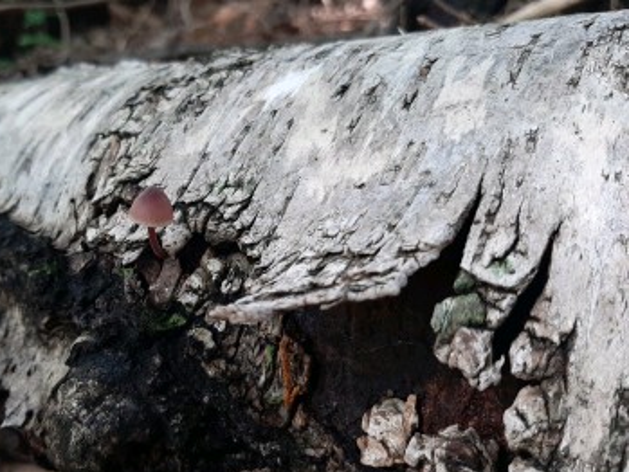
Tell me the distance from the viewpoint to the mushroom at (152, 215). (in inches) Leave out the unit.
17.7
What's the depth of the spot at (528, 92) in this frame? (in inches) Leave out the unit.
16.3
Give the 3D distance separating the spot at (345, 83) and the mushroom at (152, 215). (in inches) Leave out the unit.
3.5
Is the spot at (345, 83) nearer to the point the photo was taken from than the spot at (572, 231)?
No.
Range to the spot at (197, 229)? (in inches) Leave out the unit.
18.1
